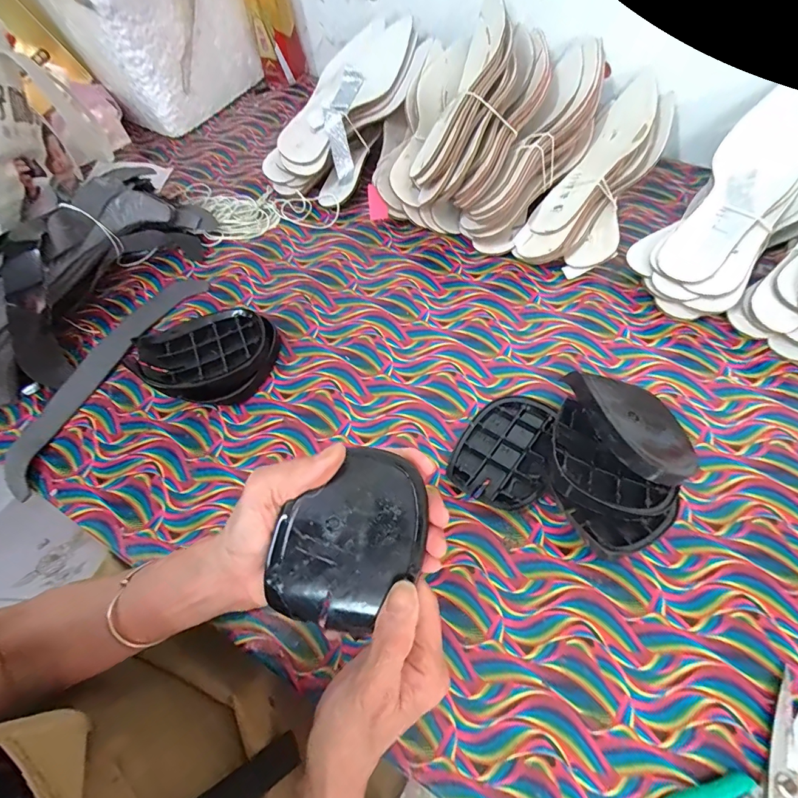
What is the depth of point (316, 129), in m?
0.528
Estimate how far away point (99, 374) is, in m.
0.433
